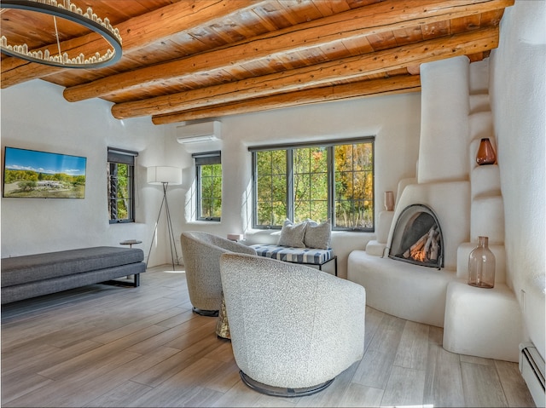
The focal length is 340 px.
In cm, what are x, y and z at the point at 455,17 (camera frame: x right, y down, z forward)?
(141, -144, 264)

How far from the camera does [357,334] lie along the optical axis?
7.08 feet

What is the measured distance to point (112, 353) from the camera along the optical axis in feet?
8.27

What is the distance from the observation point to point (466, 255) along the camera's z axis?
3.03m

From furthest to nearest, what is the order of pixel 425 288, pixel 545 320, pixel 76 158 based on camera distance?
pixel 76 158, pixel 425 288, pixel 545 320

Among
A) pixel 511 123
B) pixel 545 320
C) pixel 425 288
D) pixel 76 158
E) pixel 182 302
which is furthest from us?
pixel 76 158

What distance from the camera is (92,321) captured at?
3227 mm

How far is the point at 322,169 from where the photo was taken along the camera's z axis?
17.4 feet

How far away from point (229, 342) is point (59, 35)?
3314mm

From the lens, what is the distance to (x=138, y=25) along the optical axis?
2975 millimetres

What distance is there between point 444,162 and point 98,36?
3666 millimetres

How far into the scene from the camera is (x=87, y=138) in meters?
5.05

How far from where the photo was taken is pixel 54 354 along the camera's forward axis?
8.23 ft

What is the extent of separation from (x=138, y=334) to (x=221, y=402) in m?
1.32

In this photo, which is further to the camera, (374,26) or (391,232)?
(391,232)

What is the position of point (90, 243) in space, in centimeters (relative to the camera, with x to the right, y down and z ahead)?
(-272, 59, 510)

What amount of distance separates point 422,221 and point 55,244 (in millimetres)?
4679

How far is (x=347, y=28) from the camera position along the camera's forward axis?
2.86m

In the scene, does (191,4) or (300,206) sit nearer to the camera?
(191,4)

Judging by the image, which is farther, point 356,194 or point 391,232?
point 356,194

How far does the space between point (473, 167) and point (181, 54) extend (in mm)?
3323

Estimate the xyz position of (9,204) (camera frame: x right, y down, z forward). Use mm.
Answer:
(-3221, 0, 4176)

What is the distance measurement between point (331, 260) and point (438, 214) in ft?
5.69
